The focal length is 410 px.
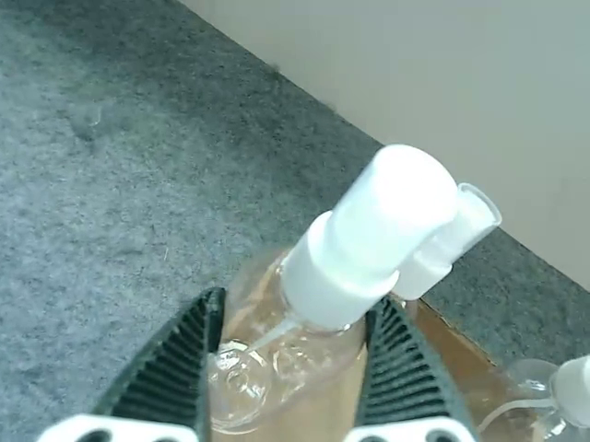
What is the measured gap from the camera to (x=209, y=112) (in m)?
0.319

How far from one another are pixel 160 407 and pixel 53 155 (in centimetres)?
22.9

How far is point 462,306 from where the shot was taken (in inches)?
11.68

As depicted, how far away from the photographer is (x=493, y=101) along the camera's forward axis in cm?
29.8

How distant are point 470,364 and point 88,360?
0.199 metres

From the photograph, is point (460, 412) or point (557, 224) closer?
point (460, 412)

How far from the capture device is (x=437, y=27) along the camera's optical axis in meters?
0.288

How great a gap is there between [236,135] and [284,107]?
2.31 inches

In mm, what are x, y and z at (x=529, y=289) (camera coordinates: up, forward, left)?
(-54, 327, -176)

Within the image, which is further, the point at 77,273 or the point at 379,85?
the point at 379,85

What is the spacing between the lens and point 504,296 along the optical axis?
31.5 cm

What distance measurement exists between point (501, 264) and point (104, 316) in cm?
28.6

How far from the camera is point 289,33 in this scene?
356mm

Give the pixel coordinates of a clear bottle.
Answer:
[276,354]

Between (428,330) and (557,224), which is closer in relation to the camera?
(428,330)

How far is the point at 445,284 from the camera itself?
30.2cm

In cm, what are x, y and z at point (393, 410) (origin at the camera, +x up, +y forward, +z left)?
(-3.8, 8.4, -1.8)

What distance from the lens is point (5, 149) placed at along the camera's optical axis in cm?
24.9
